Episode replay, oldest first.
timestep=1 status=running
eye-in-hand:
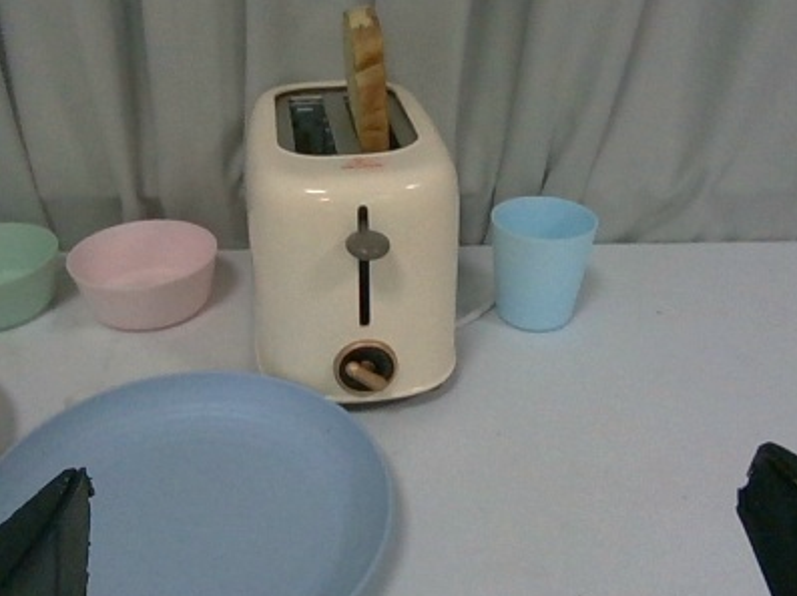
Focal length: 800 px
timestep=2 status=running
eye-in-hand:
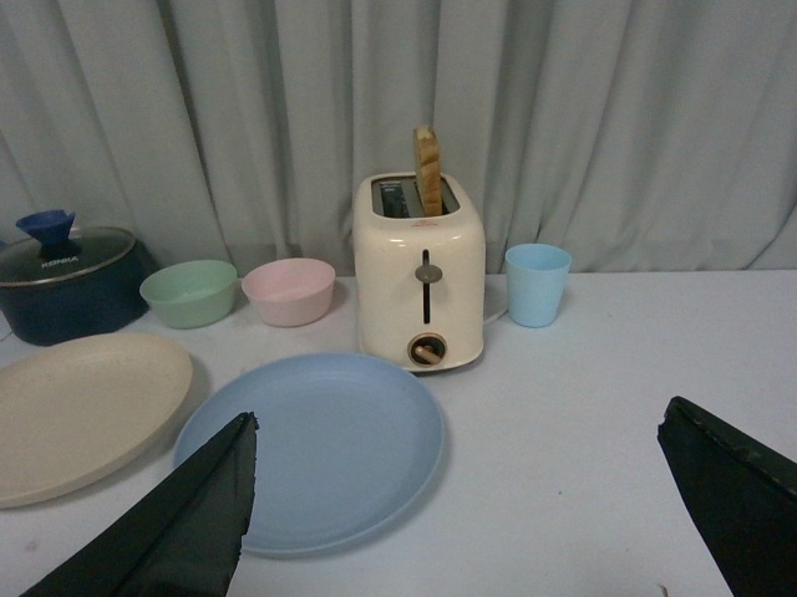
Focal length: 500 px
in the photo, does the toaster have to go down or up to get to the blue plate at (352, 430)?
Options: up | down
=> down
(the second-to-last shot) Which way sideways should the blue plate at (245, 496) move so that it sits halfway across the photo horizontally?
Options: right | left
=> right
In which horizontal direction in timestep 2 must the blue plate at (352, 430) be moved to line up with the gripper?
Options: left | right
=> right
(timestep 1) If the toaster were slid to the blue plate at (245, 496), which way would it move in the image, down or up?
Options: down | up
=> down
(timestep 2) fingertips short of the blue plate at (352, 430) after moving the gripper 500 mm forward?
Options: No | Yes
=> No
